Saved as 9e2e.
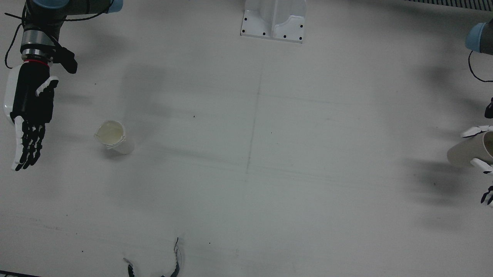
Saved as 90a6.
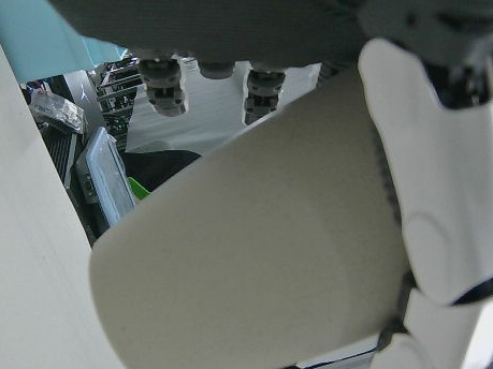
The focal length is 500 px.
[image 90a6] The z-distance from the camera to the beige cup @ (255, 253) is 110 millimetres.
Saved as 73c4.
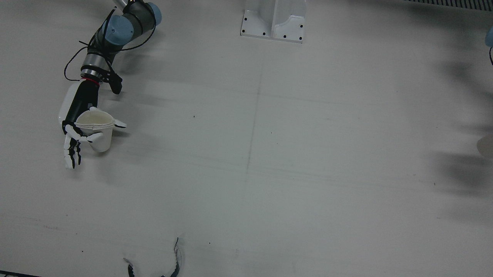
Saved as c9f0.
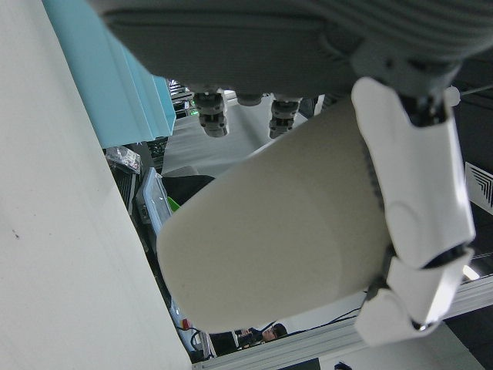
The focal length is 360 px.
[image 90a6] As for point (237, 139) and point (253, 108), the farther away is point (253, 108).
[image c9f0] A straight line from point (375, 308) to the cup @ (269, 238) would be 37 millimetres long.
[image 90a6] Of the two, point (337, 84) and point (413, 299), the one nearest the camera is point (413, 299).
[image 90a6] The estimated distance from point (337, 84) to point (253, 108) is 84 millimetres.
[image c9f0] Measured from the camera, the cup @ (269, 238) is 113 millimetres away.
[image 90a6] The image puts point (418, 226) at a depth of 83 millimetres.
